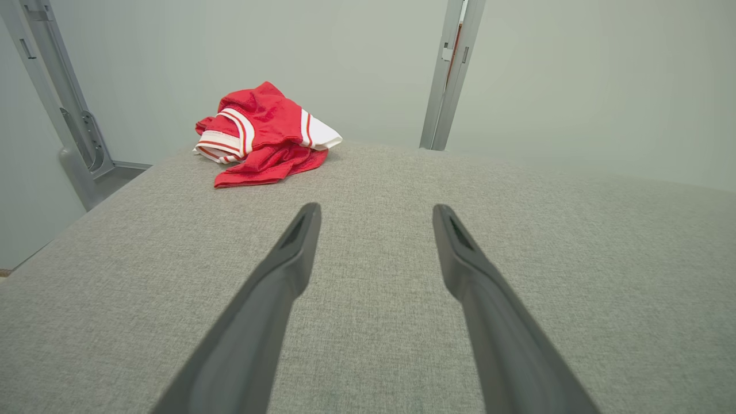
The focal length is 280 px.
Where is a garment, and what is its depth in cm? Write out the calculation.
Location: (261, 134)
Edge pixels: (203, 155), (312, 116)
Apparent span = sqrt((312 - 203)^2 + (155 - 116)^2) = 116 px
Actual span: about 15.0 cm
Depth = focal length * actual span / apparent span = 280 * 15.0 / 116 = 36.2 cm
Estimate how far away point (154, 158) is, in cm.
85.6
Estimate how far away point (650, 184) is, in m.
0.443
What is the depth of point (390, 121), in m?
0.746
